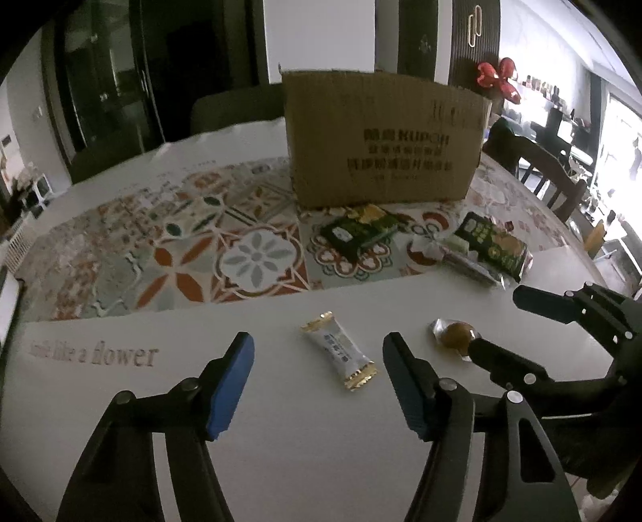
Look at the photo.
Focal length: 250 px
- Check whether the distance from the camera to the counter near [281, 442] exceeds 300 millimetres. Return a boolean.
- false
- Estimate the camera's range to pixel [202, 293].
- 204 millimetres
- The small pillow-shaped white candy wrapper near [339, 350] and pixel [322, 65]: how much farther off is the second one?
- 823 millimetres
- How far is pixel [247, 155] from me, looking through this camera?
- 406 millimetres
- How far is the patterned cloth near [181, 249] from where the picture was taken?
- 244 millimetres
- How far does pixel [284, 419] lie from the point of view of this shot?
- 136 millimetres
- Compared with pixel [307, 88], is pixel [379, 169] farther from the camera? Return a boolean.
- true
